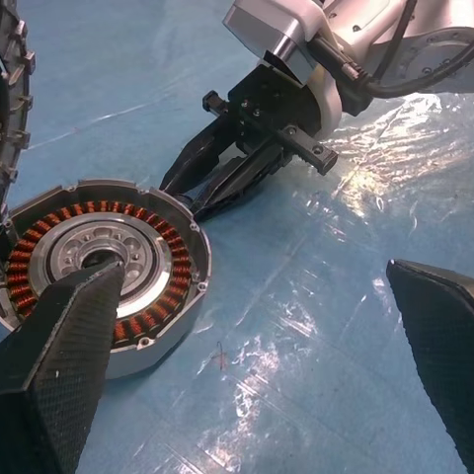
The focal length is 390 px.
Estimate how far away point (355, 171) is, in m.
0.303
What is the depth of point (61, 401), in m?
0.066
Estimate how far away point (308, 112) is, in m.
0.224
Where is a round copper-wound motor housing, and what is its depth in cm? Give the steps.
Location: (57, 234)
Opposite edges: (4, 221), (195, 314)
Size in the image = √((195 - 4)² + (314 - 221)²) = 212 px
Actual size ≈ 9.1 cm
Depth = focal length × actual size / size in the image = 390 × 9.1 / 212 = 16.7 cm
